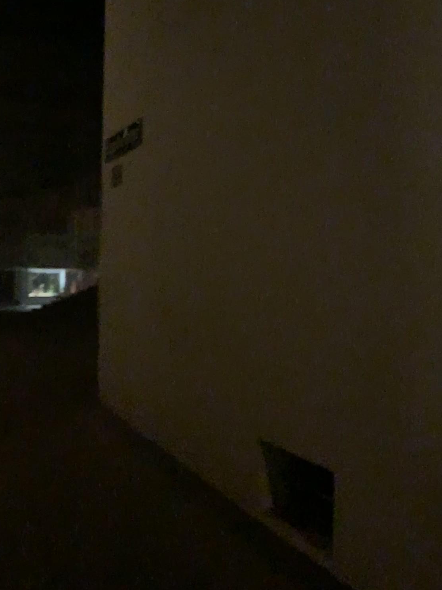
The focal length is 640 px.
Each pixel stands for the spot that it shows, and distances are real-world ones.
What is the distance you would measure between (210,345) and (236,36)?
181 centimetres

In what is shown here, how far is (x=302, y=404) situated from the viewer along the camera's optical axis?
303cm

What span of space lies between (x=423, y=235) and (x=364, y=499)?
1.09 meters

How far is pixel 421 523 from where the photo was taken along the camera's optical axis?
7.62ft

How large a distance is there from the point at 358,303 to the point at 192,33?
2.44 metres

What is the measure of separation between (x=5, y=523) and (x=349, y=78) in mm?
2901

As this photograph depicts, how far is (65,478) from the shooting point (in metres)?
4.21

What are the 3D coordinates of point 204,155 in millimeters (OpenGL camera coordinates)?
(-104, 878, -3977)

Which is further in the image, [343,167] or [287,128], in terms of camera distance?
[287,128]

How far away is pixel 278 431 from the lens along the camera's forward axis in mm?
3236

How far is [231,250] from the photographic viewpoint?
3644 millimetres

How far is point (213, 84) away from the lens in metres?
3.87

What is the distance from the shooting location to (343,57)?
270 cm

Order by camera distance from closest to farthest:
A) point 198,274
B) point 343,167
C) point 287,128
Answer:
point 343,167
point 287,128
point 198,274

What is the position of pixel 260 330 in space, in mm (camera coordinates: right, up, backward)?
(208, -185, -3359)

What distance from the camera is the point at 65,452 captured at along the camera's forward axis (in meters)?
4.73

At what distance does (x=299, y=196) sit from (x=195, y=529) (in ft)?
6.11

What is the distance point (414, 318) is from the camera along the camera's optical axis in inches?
92.6

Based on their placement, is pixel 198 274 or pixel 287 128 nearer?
pixel 287 128

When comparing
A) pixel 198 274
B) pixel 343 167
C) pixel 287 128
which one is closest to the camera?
pixel 343 167

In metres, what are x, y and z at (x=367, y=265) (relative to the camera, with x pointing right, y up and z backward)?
(0.59, 0.12, -2.59)

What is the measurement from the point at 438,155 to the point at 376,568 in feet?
5.17
